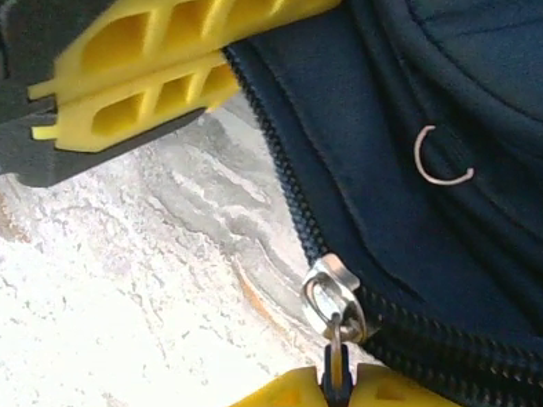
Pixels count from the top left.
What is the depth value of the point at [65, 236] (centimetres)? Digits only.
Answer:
19.2
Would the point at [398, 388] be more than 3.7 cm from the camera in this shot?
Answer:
Yes
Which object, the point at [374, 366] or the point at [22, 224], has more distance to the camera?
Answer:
point at [22, 224]
